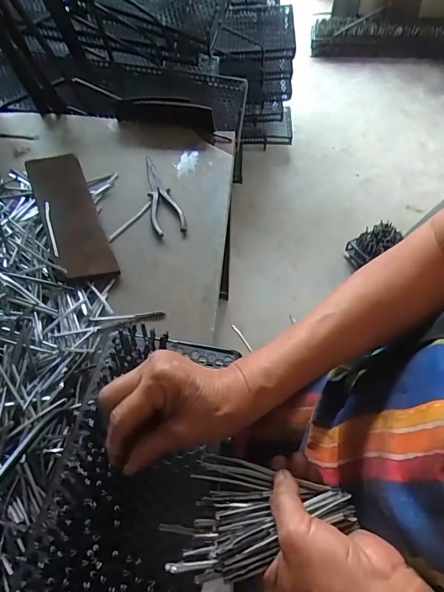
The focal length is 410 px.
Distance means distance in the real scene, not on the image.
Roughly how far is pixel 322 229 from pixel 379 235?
0.680 feet

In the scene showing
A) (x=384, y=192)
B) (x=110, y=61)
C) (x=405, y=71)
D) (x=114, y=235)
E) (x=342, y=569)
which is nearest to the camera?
(x=342, y=569)

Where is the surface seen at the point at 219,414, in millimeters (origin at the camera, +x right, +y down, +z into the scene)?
(-2, 89, 304)

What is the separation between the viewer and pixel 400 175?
55.56 inches

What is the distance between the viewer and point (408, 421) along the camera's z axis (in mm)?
297

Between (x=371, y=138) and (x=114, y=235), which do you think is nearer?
(x=114, y=235)

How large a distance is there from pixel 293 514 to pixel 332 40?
1989 mm

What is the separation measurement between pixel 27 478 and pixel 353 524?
32.2cm

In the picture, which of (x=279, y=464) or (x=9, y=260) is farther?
(x=9, y=260)

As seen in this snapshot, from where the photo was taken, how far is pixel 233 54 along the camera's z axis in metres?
1.153

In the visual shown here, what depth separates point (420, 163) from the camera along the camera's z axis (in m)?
1.413

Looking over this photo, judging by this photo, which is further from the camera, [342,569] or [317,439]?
[317,439]

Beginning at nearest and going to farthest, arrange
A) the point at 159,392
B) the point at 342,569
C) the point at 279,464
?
the point at 342,569
the point at 159,392
the point at 279,464

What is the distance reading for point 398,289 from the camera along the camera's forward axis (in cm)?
32.9

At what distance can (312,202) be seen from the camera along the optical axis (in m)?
1.371

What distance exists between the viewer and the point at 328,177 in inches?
56.20

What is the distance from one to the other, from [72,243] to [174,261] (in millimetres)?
149

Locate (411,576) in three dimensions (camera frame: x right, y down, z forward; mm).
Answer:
(117, 173, 251)

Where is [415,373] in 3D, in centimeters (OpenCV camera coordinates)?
(14.9, 5.9, 31.5)

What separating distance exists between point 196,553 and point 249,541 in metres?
0.042

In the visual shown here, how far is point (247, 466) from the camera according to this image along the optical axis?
327 mm

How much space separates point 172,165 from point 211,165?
0.220 feet

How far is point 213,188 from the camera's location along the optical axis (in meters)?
0.673
